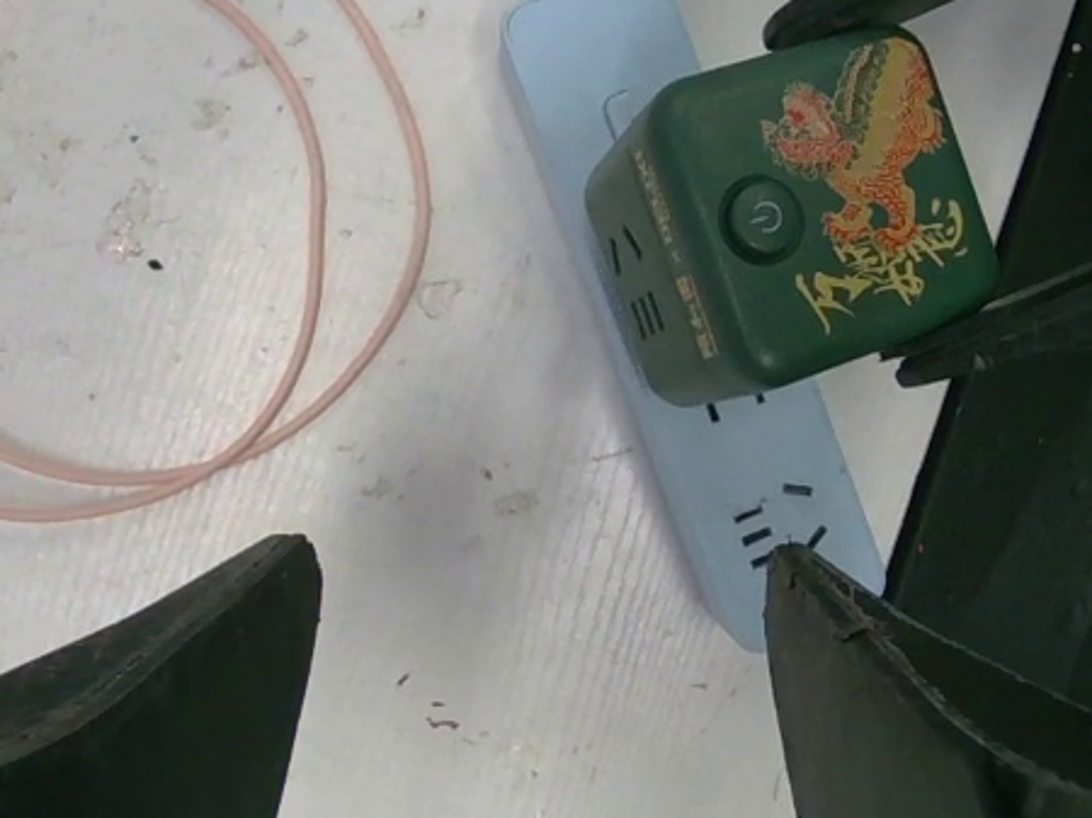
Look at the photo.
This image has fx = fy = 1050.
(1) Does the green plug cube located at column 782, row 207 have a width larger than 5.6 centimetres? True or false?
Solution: True
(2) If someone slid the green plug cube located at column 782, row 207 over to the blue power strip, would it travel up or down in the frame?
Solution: Down
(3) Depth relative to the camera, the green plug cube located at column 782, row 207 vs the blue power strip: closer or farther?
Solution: Closer
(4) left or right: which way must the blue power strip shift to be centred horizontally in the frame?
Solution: Left
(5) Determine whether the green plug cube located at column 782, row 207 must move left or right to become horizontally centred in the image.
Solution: Left
